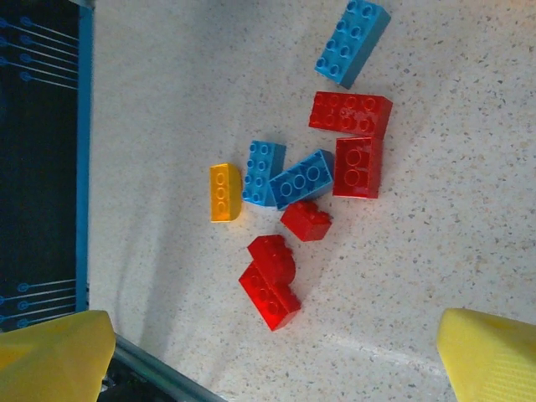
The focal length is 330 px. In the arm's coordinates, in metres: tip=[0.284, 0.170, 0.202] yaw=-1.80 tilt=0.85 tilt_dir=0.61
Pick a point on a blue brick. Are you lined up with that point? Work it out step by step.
Blue brick: pixel (360, 28)
Spot straight below the gripper: (443, 263)
Error right in the picture ~ -0.045 m
Error up in the picture ~ 0.183 m
Picture right, in the arm's axes = (cos(yaw), sin(yaw)) = (cos(-1.80), sin(-1.80)) = (-0.227, -0.974)
Picture up, in the arm's axes = (-sin(yaw), cos(yaw)) = (0.974, -0.227)
Move = error right * picture right + error up * picture up = -0.045 * (-0.227, -0.974) + 0.183 * (0.974, -0.227) = (0.188, 0.002) m
Goal = tip + move = (0.284, 0.170) + (0.188, 0.002) = (0.472, 0.172) m
Length of the move = sqrt(0.188**2 + 0.002**2) = 0.188 m
Lined up (within 0.02 m)? 0.188 >= 0.02, so no
